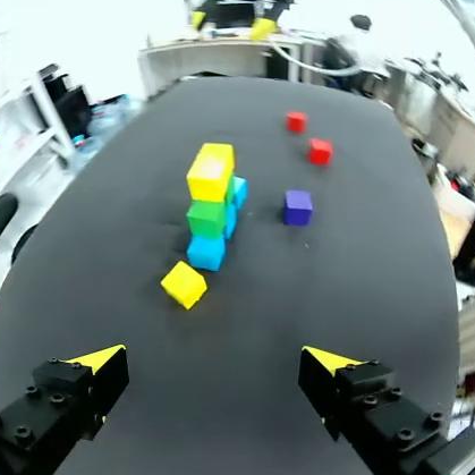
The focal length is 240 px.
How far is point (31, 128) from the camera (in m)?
1.191
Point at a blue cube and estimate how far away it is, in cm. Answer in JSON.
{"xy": [205, 252], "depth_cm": 23.9}
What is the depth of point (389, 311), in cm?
20.7
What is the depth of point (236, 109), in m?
0.462
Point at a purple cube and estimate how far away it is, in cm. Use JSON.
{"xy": [298, 203], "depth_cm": 25.7}
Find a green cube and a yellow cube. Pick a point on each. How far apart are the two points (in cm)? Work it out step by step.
Green cube: at (205, 214), depth ≈ 22.5 cm
Yellow cube: at (185, 285), depth ≈ 22.5 cm
Offset in the image plane ≈ 7.0 cm
Depth offset = 22.5 - 22.5 = 0.0 cm
Total distance = √(offset in the image plane² + depth offset²) = √(7.0² + 0.0²) = 7.0 cm
